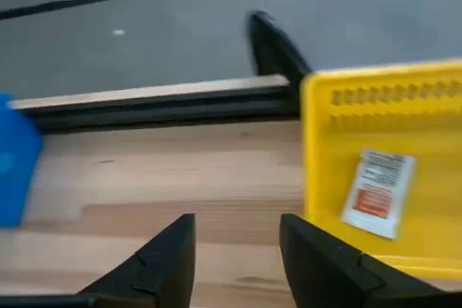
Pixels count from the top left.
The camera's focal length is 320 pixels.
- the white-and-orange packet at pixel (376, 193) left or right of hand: right
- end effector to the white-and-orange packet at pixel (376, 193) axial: 9.3 centimeters
